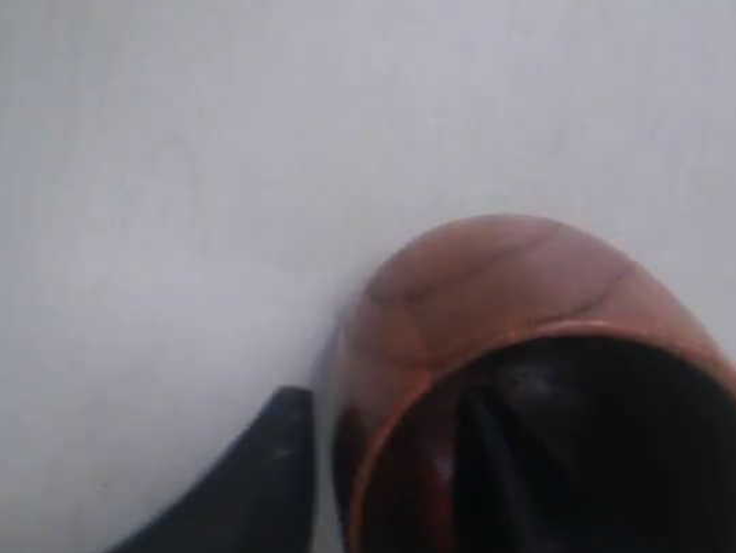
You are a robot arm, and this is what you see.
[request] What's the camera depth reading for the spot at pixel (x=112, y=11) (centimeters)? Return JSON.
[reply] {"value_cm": 15.4}
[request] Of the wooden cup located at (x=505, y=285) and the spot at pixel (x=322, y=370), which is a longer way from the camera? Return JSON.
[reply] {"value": "spot at pixel (x=322, y=370)"}
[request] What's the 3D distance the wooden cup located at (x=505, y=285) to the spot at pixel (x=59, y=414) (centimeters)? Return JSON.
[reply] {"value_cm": 13.0}
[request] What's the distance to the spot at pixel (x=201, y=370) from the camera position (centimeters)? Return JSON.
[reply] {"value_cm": 17.6}
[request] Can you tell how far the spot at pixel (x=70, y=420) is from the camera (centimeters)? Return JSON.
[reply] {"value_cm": 18.0}
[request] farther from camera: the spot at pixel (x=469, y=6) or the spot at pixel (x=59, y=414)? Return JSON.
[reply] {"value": "spot at pixel (x=59, y=414)"}
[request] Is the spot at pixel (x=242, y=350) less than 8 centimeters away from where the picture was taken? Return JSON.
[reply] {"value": false}
